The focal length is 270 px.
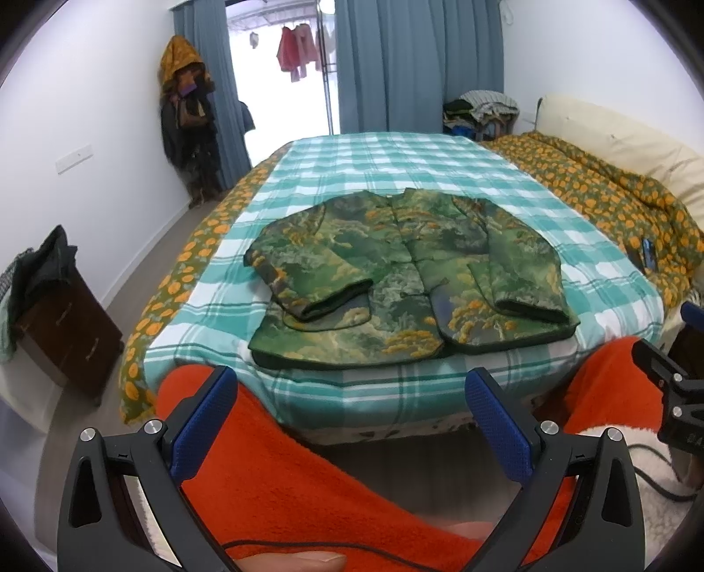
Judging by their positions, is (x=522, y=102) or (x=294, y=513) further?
(x=522, y=102)

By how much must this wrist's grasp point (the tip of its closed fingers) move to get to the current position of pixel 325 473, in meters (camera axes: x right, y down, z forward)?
(-0.026, 0.152, 0.104)

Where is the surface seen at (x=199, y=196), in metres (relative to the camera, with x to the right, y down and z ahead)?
(-1.555, -0.980, 2.361)

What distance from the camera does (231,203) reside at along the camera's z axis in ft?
2.934

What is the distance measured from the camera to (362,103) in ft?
7.066

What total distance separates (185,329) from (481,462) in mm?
825

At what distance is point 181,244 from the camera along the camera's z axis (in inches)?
71.78

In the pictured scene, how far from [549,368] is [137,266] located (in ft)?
7.982

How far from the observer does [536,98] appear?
1501mm

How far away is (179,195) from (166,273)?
3.720 ft

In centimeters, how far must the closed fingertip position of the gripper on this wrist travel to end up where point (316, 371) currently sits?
24.9

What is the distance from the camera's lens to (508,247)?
1.600 feet

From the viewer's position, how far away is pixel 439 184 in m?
0.924

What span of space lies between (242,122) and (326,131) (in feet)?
3.134

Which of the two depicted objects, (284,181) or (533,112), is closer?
(284,181)

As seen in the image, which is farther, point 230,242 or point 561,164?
point 561,164

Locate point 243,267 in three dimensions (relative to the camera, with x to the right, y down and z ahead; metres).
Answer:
(-0.251, -0.056, 0.603)

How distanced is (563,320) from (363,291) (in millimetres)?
354

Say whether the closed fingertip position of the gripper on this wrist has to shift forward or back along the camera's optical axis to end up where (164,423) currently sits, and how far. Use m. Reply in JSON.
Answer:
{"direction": "back", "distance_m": 0.064}

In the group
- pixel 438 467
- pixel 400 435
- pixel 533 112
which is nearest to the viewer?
pixel 400 435

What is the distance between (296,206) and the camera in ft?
2.675

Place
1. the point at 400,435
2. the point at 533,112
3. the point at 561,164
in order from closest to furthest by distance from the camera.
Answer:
the point at 400,435
the point at 561,164
the point at 533,112

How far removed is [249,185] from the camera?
1056 mm

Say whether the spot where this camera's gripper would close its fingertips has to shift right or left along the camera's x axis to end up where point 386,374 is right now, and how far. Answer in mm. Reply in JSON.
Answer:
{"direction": "right", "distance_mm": 50}

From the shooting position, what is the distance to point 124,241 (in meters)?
1.511

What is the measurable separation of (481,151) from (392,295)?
1.441 metres

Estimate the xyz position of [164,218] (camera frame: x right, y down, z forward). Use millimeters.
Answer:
(-1699, -664, 2004)
